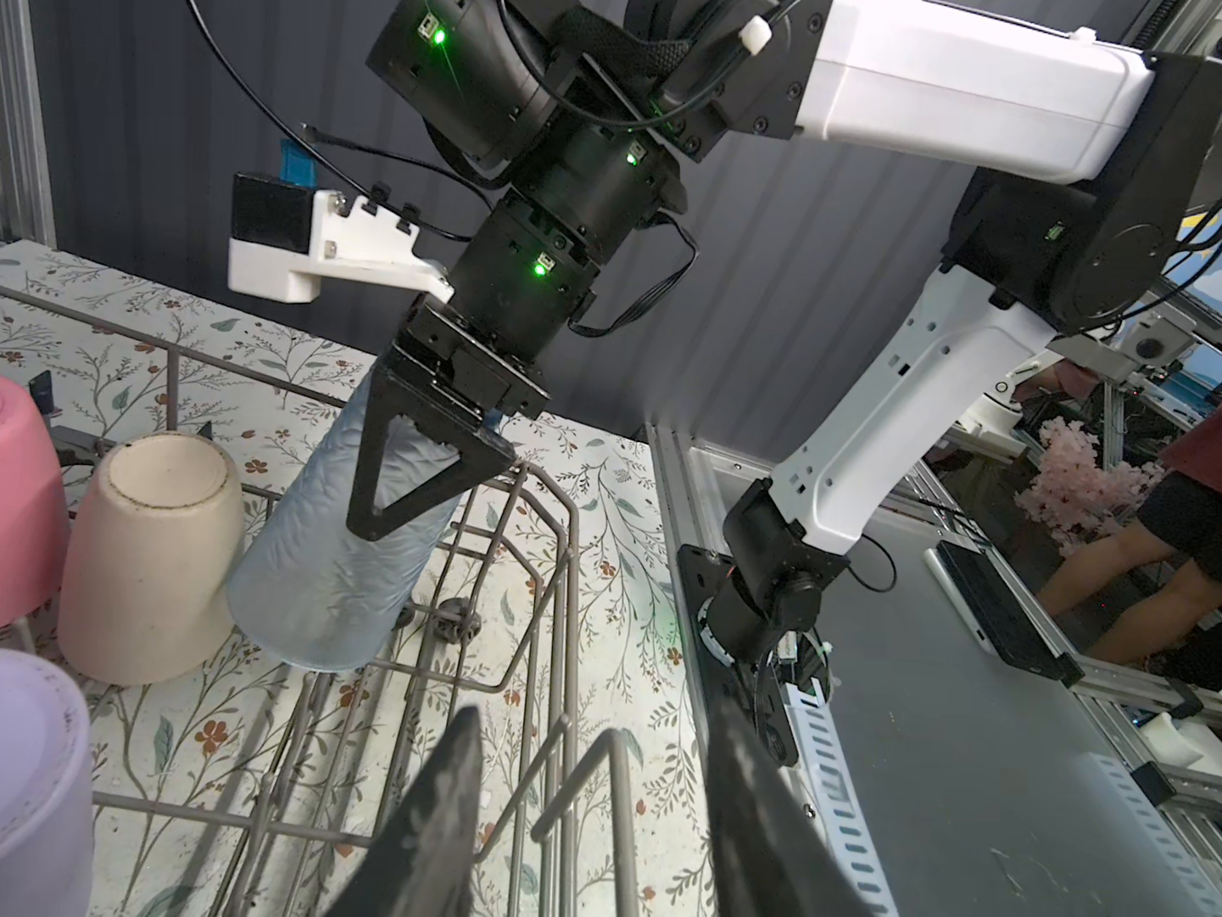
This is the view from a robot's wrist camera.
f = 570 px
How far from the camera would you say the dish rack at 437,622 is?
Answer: The depth is 0.410 m.
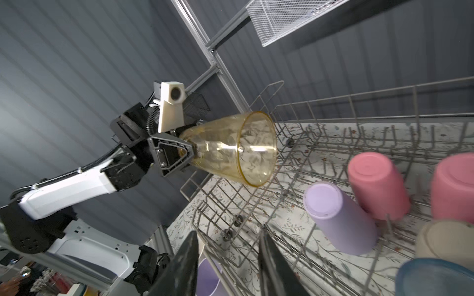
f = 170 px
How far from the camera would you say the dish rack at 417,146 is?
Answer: The depth is 0.386 m.
